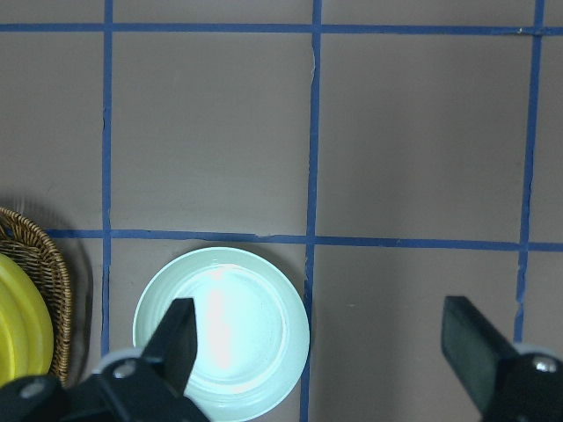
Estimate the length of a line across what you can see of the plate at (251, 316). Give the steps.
Physical size ≈ 19.6 cm
Opposite edges: (164, 267), (291, 389)
Size in the image = √((291 - 164)² + (389 - 267)²) = 176 px
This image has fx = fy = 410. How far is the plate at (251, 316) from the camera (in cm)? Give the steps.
Depth = focal length · physical size / size in the image = 410 · 19.6 / 176 = 45.7 cm
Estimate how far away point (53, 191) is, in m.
0.48
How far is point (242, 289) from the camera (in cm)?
47.1
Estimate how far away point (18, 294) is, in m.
0.44
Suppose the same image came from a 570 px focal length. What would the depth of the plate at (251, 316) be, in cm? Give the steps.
Depth = focal length · physical size / size in the image = 570 · 19.6 / 176 = 63.5 cm
